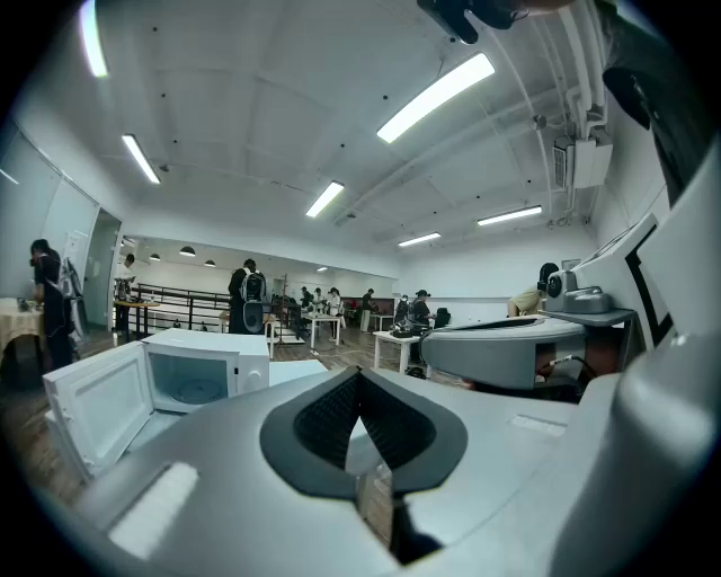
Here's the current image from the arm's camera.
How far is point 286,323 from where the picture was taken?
Seen from the camera, point 286,323 lies at a depth of 464.2 centimetres.
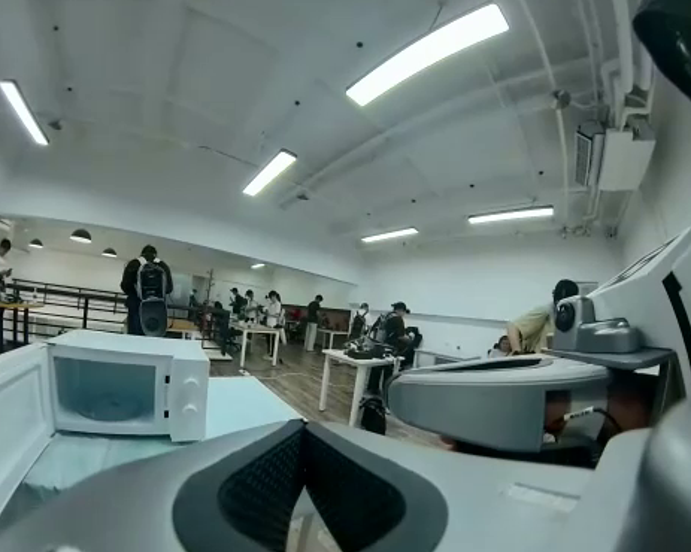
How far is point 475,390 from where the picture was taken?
Seen from the camera, point 475,390 lies at a depth of 7.8 centimetres.
